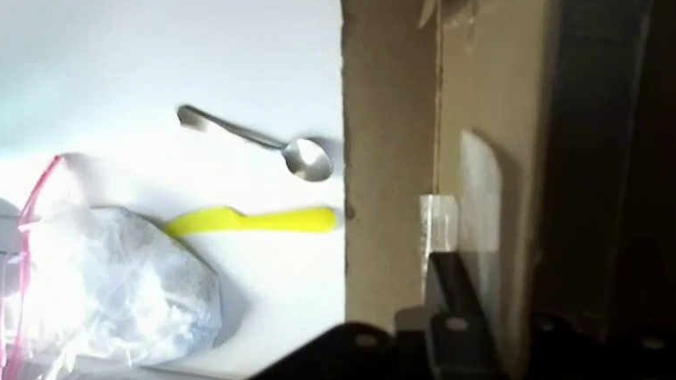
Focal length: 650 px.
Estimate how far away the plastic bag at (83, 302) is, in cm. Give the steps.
Physical size: about 20.4 cm
Edges: (35, 187), (114, 377)
Apparent size = sqrt((114 - 35)^2 + (377 - 187)^2) = 206 px
Depth = focal length * physical size / apparent size = 650 * 20.4 / 206 = 64.4 cm
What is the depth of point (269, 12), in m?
0.58
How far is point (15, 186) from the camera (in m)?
0.67
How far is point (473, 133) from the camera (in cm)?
14.7
